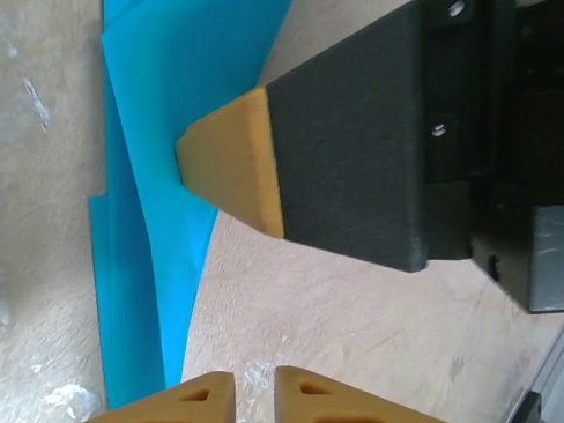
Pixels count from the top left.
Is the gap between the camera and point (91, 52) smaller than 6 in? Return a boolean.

true

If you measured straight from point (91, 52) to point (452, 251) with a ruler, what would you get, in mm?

about 103 mm

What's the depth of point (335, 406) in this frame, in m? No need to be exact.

about 0.07 m

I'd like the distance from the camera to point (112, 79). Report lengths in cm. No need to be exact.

about 11 cm

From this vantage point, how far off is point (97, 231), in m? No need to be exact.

about 0.12 m

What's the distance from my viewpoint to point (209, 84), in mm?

about 140 mm

